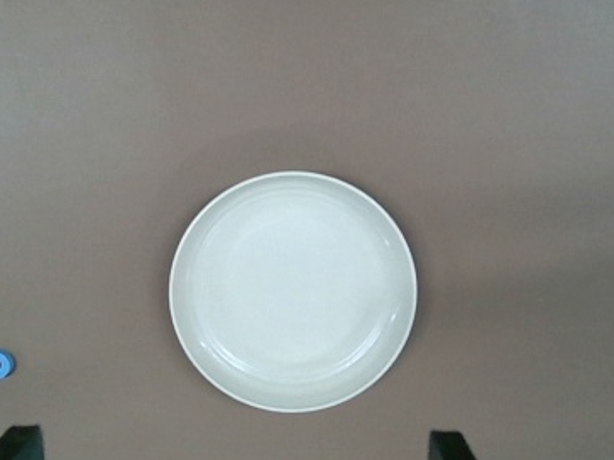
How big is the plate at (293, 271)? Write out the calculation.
Real size: about 19.7 cm
Edges: (169, 292), (415, 292)
Size in pixels = 415 - 169 = 246 px
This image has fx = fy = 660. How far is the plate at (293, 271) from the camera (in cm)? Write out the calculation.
Distance from the camera = focal length * real size / size in pixels = 660 * 19.7 / 246 = 52.9 cm
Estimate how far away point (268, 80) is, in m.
0.52
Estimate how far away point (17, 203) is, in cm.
53.7
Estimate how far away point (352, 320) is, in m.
0.55
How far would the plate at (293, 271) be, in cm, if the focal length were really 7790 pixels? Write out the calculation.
Distance from the camera = focal length * real size / size in pixels = 7790 * 19.7 / 246 = 623.8 cm
